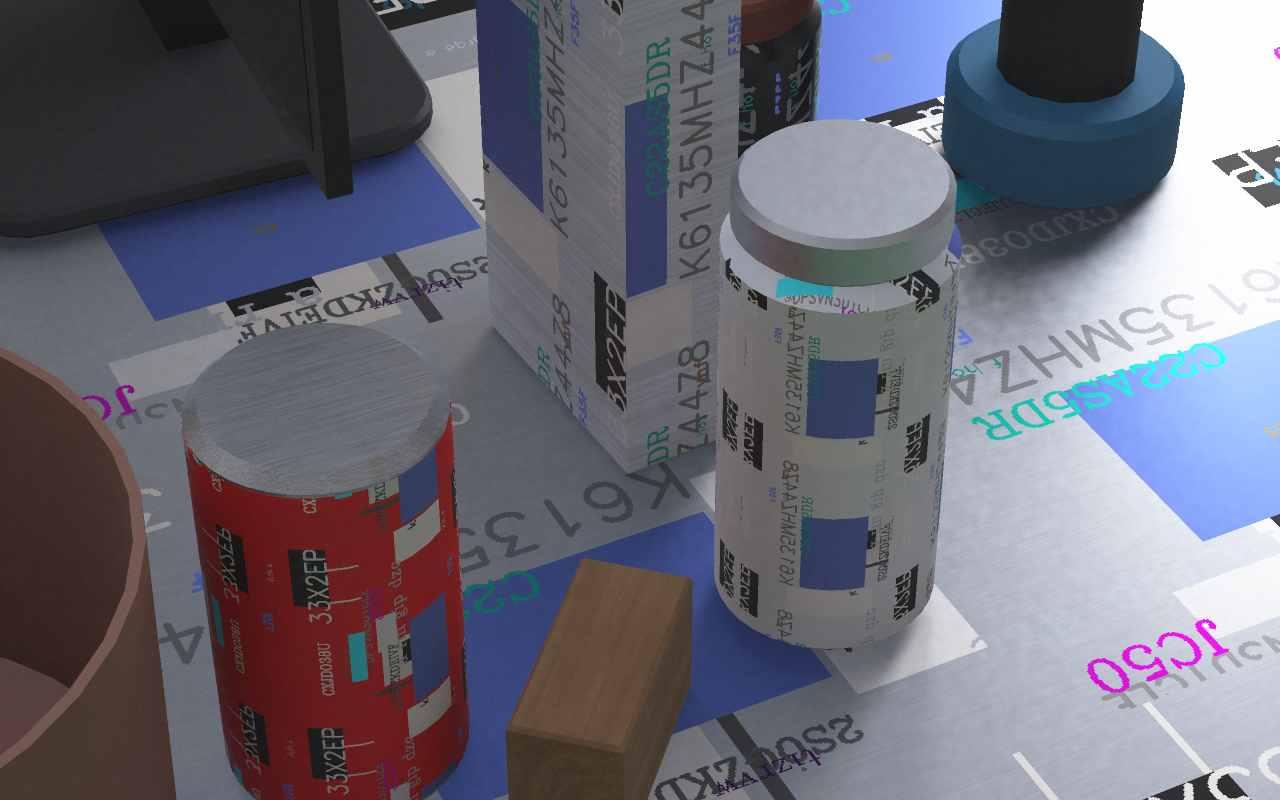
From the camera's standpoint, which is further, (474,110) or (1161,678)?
(474,110)

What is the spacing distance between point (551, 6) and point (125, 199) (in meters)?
0.23

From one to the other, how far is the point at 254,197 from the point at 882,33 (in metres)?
0.25

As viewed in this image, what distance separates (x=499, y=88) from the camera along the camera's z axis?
845 mm

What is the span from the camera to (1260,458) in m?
0.86

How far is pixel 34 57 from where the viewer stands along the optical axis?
3.360 ft

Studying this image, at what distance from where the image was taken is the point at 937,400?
2.468ft

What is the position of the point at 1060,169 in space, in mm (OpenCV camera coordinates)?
(141, -77, 949)

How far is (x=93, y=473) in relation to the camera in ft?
2.33

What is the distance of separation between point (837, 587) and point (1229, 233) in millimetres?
253

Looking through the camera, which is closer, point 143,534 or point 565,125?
point 143,534

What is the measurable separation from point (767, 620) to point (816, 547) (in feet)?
0.11

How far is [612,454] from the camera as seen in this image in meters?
0.86

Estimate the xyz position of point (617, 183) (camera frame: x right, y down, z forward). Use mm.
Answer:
(-6, -61, 794)

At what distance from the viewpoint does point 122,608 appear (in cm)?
64.5

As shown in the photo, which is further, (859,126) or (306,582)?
(859,126)

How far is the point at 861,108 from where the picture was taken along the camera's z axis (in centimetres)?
101.4
